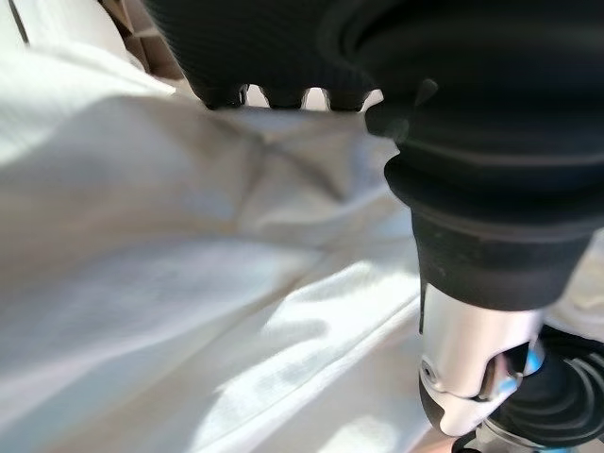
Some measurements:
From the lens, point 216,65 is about 2.8 inches away.
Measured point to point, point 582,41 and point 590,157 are 0.7 inches apart.
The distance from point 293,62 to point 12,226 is 4.0 inches.
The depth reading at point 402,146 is 2.5 inches.
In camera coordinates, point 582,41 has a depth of 1.6 inches.
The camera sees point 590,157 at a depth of 1.8 inches.
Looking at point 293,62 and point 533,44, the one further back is point 293,62.
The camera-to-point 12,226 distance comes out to 3.7 inches.
